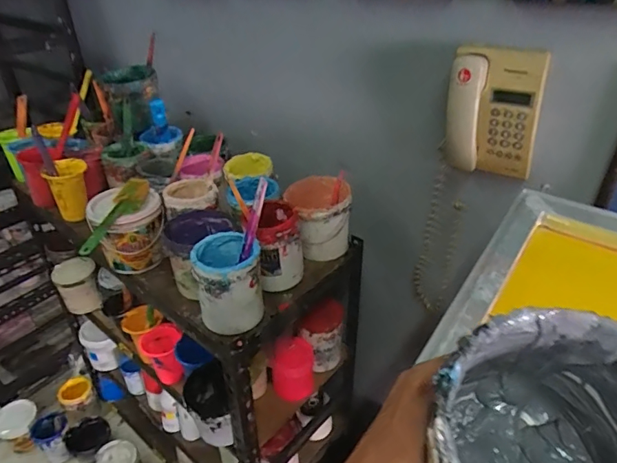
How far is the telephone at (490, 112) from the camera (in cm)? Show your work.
Edge pixels: (503, 48), (484, 171)
Actual size across the view ≈ 18.3 cm
Size in the image = √((503 - 484)² + (171 - 48)²) = 124 px
Focal length ≈ 460 px
Distance from the camera = focal length × actual size / size in the image = 460 × 18.3 / 124 = 67.9 cm
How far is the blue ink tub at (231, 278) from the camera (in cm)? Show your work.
Edge pixels: (227, 232), (227, 335)
Actual size across the view ≈ 16.2 cm
Size in the image = 335 - 232 = 103 px
Distance from the camera = focal length × actual size / size in the image = 460 × 16.2 / 103 = 72.3 cm
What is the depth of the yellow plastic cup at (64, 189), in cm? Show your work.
Edge pixels: (65, 158), (66, 221)
Actual size across the view ≈ 13.5 cm
Size in the image = √((66 - 65)² + (221 - 158)²) = 63 px
Distance from the camera = focal length × actual size / size in the image = 460 × 13.5 / 63 = 98.6 cm
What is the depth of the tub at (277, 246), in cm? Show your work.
Edge pixels: (274, 199), (284, 291)
Actual size across the view ≈ 16.0 cm
Size in the image = √((284 - 274)² + (291 - 199)²) = 93 px
Distance from the camera = focal length × actual size / size in the image = 460 × 16.0 / 93 = 79.1 cm
